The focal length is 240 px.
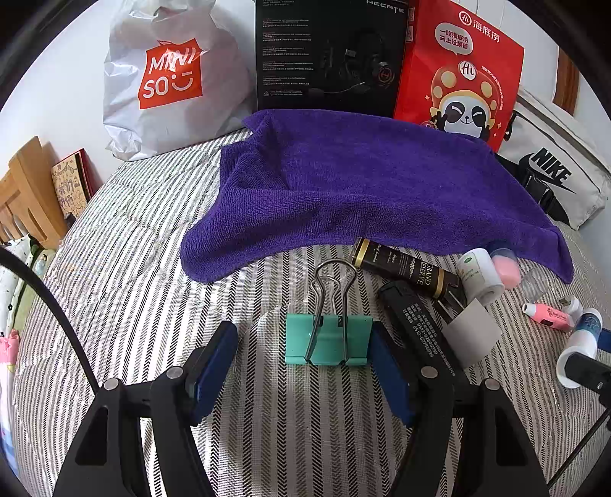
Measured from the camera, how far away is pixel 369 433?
0.09 m

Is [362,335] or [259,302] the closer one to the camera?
[362,335]

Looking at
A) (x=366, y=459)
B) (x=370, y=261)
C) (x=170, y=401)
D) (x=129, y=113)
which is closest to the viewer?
(x=170, y=401)

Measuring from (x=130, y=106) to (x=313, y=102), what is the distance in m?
0.26

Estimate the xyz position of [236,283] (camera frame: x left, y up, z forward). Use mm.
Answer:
(40, -11, 139)

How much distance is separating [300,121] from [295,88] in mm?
68

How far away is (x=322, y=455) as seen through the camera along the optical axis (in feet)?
0.27

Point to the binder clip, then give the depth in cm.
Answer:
(329,338), 10.5 cm

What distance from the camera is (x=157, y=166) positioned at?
243 mm

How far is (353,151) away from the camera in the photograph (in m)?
0.24

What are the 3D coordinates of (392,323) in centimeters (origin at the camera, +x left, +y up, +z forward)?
(-5.2, -3.3, 12.4)

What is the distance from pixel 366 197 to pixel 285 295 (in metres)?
0.08

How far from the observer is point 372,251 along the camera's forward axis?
0.467ft

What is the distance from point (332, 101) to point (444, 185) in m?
0.20

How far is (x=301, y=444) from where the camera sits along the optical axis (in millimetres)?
84

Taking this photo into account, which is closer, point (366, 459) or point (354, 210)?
point (366, 459)

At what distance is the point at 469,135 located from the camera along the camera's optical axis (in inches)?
10.04

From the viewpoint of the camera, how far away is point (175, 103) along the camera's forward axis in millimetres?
201
